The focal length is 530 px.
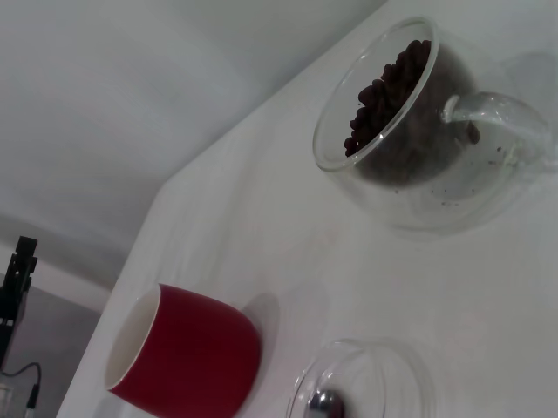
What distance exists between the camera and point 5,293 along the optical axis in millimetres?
596

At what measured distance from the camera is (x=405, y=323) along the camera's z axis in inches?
10.96

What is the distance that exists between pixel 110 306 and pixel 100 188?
0.902 feet

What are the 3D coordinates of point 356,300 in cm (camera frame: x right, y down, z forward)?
(4.4, 5.5, 32.3)

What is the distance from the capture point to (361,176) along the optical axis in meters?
0.264

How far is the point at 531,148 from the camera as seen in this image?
258mm

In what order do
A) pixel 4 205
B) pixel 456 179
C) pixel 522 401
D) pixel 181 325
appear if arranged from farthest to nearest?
pixel 4 205, pixel 181 325, pixel 456 179, pixel 522 401

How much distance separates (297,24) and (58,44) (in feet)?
1.104

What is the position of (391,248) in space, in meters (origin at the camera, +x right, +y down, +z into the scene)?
(0.064, 0.023, 0.318)

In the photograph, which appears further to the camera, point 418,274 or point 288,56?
point 288,56

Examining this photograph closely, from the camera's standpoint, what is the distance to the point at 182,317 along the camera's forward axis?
0.367 meters

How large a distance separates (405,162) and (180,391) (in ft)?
0.704

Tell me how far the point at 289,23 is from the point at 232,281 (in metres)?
0.287

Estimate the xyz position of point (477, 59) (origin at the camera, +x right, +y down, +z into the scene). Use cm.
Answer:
(12.2, -9.6, 33.8)

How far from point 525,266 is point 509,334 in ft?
0.104

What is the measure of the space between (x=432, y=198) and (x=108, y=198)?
0.906m

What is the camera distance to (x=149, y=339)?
0.346m

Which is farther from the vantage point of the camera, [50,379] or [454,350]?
[50,379]

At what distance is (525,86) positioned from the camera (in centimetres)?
28.9

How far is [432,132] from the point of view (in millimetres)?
241

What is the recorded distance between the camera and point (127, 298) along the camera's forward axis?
799 millimetres

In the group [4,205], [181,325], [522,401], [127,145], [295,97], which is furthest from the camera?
[4,205]

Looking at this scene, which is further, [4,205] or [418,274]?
[4,205]
